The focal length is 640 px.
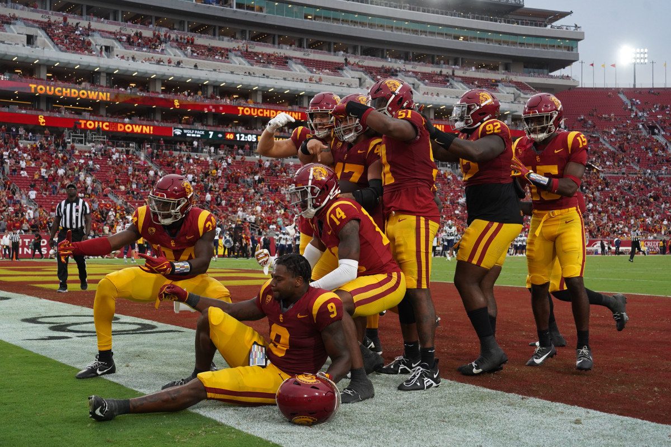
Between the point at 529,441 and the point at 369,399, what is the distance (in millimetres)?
1215

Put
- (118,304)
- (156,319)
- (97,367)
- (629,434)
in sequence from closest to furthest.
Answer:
1. (629,434)
2. (97,367)
3. (156,319)
4. (118,304)

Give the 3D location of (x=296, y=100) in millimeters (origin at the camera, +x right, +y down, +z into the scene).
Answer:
(-3299, -10270, 53406)

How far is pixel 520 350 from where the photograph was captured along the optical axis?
20.7ft

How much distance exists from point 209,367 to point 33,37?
45292 mm

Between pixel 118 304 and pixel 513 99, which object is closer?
pixel 118 304

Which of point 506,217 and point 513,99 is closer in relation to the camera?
point 506,217

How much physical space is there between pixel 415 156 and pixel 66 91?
41748mm

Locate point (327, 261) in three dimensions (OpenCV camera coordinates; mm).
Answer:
(-63, 320, 5324)

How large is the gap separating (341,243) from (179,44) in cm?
4924

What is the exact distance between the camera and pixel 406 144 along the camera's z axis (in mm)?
5191

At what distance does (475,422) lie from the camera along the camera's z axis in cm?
373

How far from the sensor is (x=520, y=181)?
591 centimetres

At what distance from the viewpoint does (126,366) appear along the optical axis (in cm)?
532

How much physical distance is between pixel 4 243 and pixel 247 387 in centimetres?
2470

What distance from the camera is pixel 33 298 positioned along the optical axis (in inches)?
412

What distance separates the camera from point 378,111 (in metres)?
5.27

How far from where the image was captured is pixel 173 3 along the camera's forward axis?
169ft

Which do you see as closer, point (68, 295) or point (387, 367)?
point (387, 367)

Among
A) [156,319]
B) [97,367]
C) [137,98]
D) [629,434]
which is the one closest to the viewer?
[629,434]

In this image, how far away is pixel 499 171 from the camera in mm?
5551

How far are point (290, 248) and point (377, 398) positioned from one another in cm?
2480

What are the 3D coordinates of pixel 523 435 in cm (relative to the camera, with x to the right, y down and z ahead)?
(102, 115, 347)
